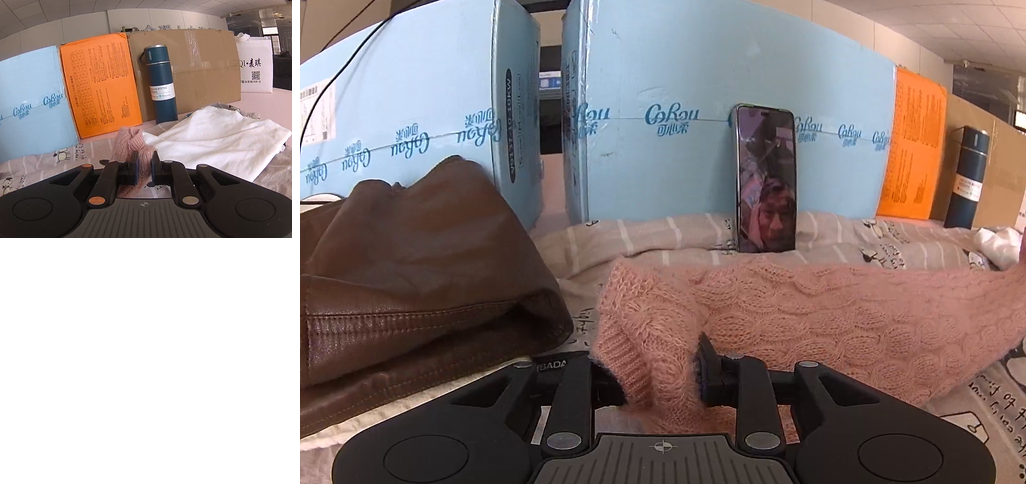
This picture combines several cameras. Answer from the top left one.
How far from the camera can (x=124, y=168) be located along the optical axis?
100mm

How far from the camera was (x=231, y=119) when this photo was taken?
11.92 inches

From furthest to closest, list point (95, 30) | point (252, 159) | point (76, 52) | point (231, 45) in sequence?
point (95, 30)
point (231, 45)
point (76, 52)
point (252, 159)

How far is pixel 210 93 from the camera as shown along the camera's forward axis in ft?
1.752

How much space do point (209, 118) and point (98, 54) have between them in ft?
1.114

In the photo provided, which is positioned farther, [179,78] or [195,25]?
[195,25]

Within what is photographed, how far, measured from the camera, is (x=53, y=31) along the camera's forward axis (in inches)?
120.95

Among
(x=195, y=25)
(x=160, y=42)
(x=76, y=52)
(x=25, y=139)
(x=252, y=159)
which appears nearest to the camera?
(x=252, y=159)

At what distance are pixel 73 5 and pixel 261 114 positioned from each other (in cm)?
385.2

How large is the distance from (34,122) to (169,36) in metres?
0.463

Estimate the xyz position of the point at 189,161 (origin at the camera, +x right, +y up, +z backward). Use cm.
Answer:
(5.8, -5.6, -20.2)

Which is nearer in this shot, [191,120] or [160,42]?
[191,120]

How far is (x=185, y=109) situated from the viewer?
0.530 m

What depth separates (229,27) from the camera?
4778 mm

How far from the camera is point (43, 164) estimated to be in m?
0.307

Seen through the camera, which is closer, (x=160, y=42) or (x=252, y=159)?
(x=252, y=159)

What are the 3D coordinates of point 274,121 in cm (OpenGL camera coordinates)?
(36.4, -0.8, -34.0)

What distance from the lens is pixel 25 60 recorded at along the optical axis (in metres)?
0.287

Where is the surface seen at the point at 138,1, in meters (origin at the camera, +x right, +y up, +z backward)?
(-0.166, 2.956, -3.220)

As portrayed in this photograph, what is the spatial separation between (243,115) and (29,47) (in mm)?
4424

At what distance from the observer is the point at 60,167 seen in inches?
10.05

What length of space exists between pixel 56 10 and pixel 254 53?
385.0 centimetres

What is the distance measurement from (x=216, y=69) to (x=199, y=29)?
0.155 meters
